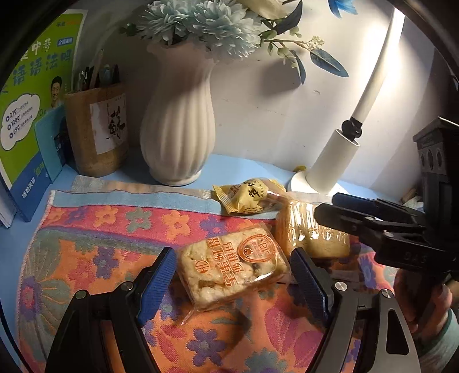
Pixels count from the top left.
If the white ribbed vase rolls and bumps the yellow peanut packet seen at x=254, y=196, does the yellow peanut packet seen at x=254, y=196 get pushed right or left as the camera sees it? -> Right.
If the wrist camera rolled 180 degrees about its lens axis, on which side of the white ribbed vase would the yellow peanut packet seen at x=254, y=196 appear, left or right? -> Left.
